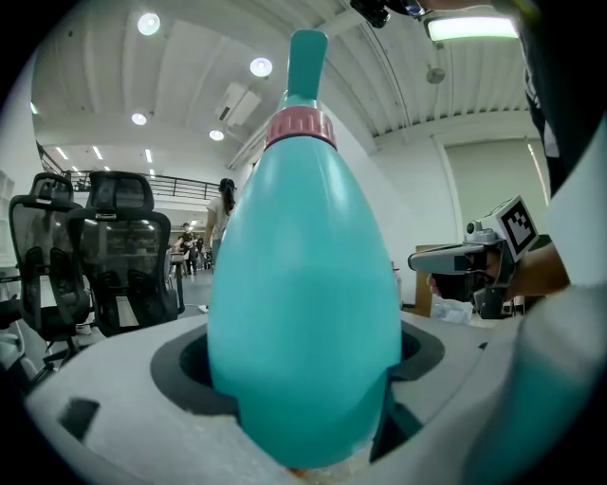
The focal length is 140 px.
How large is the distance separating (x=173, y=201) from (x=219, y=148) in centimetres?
258.8

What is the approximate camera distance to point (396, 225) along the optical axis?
2.038 meters

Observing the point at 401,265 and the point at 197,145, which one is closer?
the point at 401,265

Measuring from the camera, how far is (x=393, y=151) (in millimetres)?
1927

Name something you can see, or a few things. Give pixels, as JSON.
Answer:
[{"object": "bottle", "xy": [304, 283]}]

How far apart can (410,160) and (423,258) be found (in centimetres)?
261.4

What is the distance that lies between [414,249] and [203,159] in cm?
656.0

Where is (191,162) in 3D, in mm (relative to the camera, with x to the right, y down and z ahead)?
(-3900, -2771, 3827)

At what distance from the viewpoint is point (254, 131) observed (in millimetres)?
4154

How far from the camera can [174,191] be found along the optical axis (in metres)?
3.662

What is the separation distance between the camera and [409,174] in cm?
183.3

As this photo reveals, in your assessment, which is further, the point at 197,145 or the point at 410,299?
the point at 197,145

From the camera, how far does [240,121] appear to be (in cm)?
353.2

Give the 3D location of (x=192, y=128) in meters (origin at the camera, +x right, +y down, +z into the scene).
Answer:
(-3.658, -3.747, 3.219)

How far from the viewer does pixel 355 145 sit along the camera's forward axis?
2.323 m

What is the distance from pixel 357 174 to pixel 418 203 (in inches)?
45.94

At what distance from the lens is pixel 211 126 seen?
343.4cm

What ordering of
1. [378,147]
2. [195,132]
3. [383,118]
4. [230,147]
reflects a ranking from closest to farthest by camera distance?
[383,118] < [378,147] < [195,132] < [230,147]
